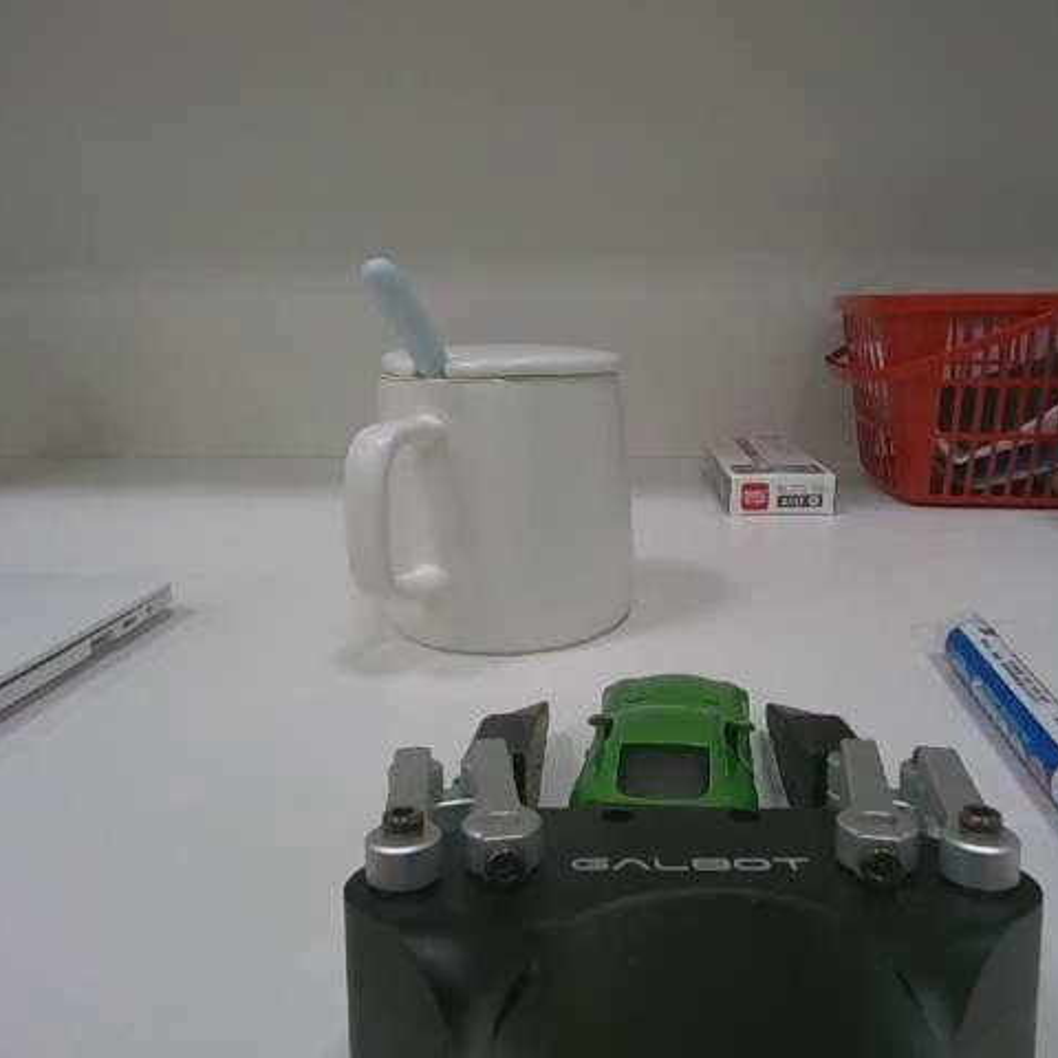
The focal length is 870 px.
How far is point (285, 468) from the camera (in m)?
0.622
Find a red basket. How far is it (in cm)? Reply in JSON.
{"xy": [984, 393], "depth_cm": 45.3}
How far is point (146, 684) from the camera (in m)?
0.264
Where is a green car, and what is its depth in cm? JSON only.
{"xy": [668, 741], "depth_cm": 17.7}
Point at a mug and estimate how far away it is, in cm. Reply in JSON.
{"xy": [501, 494], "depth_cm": 27.0}
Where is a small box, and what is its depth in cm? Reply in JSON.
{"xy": [774, 477], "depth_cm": 46.3}
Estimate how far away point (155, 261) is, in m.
0.638
